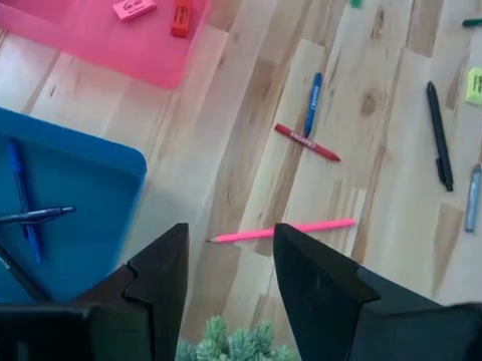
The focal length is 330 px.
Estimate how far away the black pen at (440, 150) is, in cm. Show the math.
True span ≈ 14.3 cm
Opposite edges: (428, 82), (448, 190)
Span in pixels = sqrt((448 - 428)^2 + (190 - 82)^2) = 110 px
Depth = focal length * true span / span in pixels = 330 * 14.3 / 110 = 42.9 cm
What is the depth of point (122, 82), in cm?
38.5
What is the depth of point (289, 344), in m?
0.35
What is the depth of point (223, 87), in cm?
39.7
